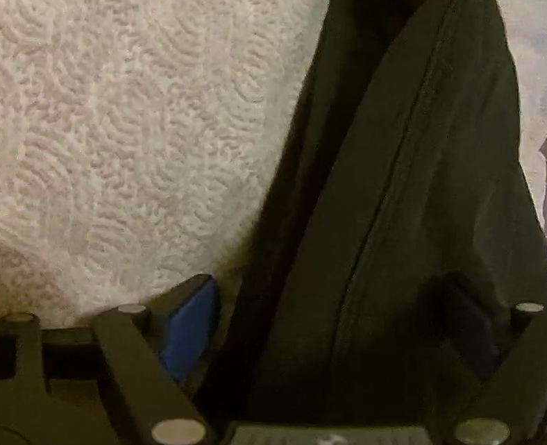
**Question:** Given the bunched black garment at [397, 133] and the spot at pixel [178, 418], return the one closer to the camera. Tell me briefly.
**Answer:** The spot at pixel [178, 418].

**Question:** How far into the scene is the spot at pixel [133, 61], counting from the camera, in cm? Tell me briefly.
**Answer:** It's about 12.3 cm away.

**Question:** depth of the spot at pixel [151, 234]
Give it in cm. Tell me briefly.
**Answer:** Close to 13.1 cm.

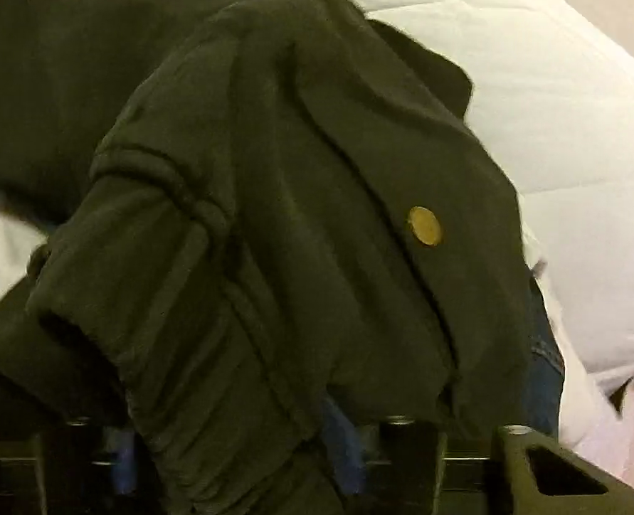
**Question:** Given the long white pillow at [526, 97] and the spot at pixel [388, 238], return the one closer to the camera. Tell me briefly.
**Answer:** The spot at pixel [388, 238].

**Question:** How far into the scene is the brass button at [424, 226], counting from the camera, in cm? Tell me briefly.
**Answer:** It's about 18.9 cm away.

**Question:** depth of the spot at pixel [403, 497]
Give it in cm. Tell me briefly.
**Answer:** Close to 7.2 cm.

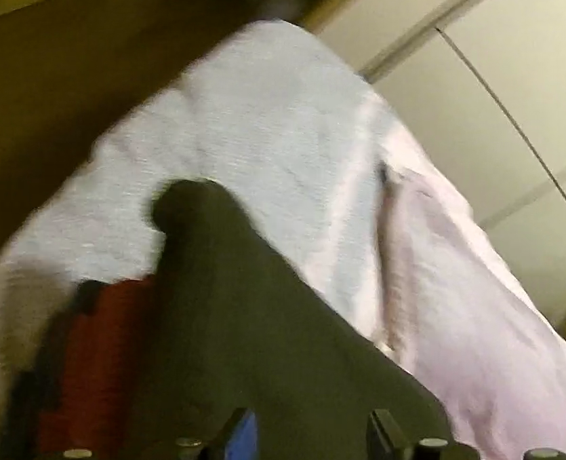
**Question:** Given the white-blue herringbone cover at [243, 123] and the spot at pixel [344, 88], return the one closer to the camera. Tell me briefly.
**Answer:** The white-blue herringbone cover at [243, 123].

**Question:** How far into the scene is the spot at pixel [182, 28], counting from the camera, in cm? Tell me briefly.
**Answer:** It's about 164.0 cm away.

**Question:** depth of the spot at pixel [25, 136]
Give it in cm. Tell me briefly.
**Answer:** Close to 99.3 cm.

